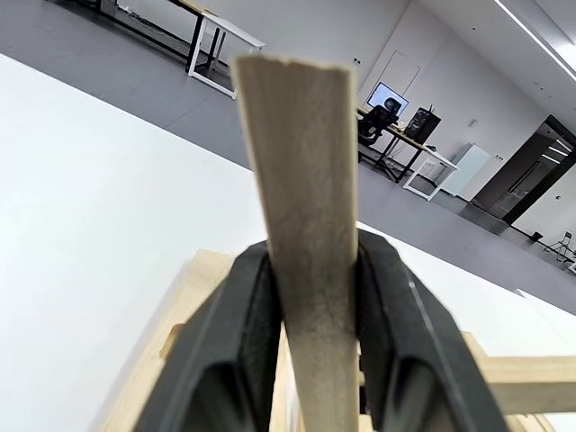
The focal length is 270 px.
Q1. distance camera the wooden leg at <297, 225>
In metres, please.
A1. 0.067 metres

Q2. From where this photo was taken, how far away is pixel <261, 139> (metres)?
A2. 0.061 metres

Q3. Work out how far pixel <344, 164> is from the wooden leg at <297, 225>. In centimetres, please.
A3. 1.8 centimetres

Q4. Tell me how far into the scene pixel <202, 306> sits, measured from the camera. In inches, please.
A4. 2.5 inches

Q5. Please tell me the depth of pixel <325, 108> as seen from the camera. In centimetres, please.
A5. 5.9 centimetres

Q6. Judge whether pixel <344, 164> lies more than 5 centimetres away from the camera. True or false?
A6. True

